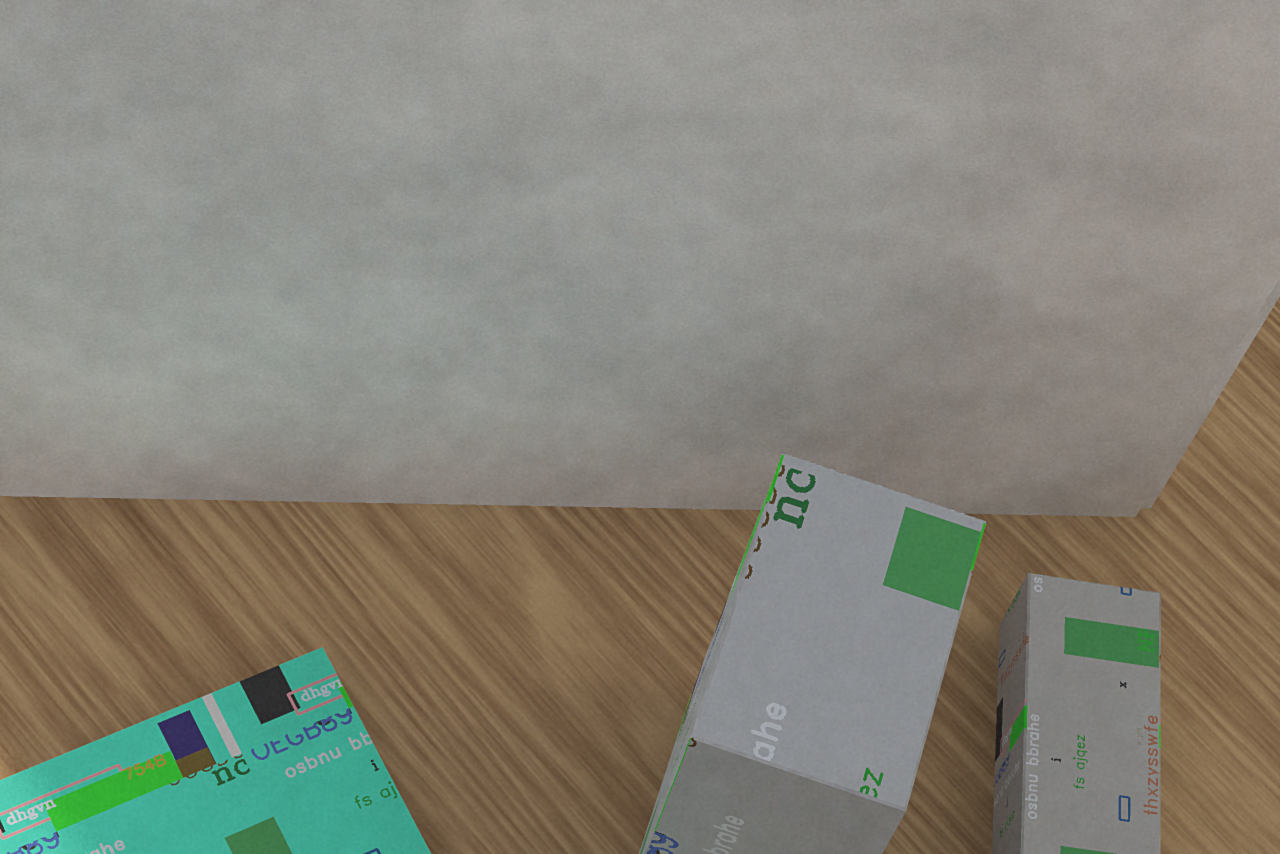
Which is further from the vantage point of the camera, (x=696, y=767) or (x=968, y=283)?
(x=968, y=283)

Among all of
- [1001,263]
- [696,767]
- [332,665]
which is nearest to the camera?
[696,767]

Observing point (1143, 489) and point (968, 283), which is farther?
point (1143, 489)

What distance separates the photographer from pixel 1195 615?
1096 mm

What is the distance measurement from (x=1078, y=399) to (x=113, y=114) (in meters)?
0.35

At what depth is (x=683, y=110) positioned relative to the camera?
0.88m

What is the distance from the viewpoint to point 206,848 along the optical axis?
981 mm

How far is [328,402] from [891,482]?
20.6 cm

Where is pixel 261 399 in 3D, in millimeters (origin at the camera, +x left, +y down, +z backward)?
(124, -9, -1005)

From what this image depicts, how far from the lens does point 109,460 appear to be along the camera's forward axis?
3.392ft

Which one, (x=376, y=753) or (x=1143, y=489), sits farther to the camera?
(x=1143, y=489)

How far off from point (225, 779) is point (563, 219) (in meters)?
0.22

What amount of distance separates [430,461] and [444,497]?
27mm

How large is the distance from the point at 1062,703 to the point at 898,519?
0.16 metres

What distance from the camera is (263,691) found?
39.80 inches

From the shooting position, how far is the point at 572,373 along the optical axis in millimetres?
1002

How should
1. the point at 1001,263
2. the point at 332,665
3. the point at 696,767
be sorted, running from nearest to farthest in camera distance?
the point at 696,767
the point at 1001,263
the point at 332,665

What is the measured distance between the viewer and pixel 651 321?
0.98 metres

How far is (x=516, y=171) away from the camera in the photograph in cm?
89.9

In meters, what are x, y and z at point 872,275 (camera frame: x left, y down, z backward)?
(-0.073, -0.047, -0.960)

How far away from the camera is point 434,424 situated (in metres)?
1.02

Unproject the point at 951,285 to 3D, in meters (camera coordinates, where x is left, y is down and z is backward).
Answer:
(-0.098, -0.045, -0.968)

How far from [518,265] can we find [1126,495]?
0.27m
